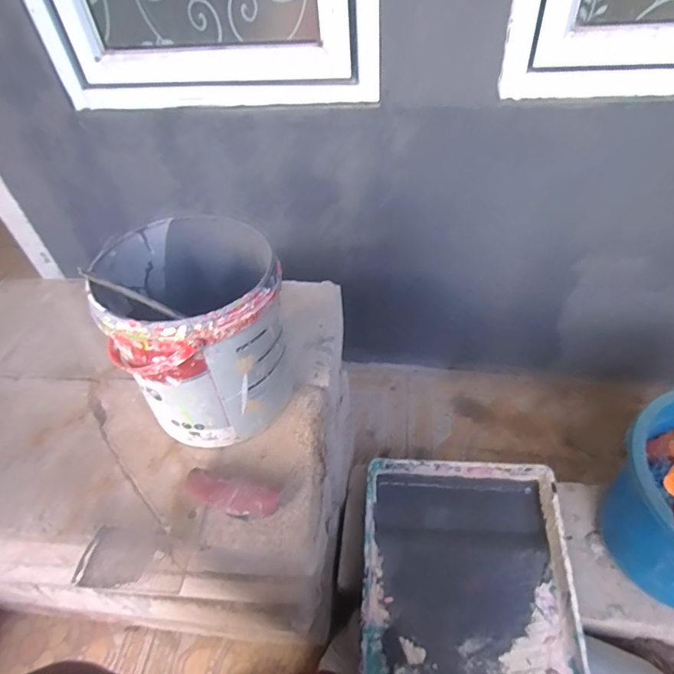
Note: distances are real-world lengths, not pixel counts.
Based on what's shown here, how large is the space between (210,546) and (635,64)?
0.777m

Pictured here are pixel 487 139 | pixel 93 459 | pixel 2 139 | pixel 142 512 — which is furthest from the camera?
pixel 2 139

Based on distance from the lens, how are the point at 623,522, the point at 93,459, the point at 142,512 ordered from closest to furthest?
the point at 142,512 < the point at 93,459 < the point at 623,522

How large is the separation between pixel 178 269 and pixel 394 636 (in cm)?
56.1

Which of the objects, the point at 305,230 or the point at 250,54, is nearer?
the point at 250,54

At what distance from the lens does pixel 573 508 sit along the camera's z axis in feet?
2.437

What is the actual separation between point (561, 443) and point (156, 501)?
0.797m

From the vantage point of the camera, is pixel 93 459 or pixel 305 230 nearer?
pixel 93 459

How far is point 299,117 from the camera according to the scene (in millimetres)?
703

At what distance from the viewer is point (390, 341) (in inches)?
41.22

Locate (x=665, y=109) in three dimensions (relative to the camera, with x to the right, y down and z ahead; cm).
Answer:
(45.0, -31.1, 63.1)

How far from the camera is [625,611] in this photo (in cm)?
64.4

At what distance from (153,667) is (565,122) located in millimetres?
1040

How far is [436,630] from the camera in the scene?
633mm

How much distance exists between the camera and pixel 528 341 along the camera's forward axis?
98.4cm

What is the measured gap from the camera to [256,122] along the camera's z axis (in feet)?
2.376

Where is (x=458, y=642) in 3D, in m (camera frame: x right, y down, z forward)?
(0.164, 0.412, 0.622)

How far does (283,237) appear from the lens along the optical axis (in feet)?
2.835

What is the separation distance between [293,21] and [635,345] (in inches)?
33.62

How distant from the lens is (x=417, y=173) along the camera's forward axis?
2.448 feet

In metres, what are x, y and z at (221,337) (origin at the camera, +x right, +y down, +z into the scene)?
(-0.101, 0.000, 0.404)

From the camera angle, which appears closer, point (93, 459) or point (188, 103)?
point (93, 459)

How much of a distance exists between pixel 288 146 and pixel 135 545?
0.597 meters
